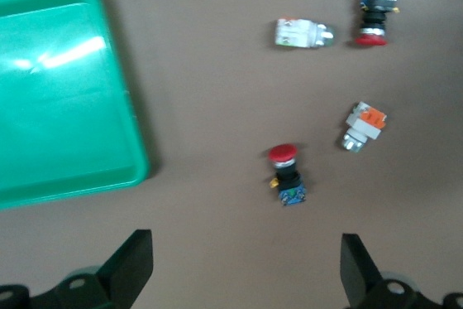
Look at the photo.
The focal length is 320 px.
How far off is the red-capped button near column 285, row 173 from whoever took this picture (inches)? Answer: ~16.6 inches
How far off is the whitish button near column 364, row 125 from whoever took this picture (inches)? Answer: ~16.0 inches
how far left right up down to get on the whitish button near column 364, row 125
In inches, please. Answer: 5.2 inches right; 1.8 inches up
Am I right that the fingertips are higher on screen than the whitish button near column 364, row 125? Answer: no
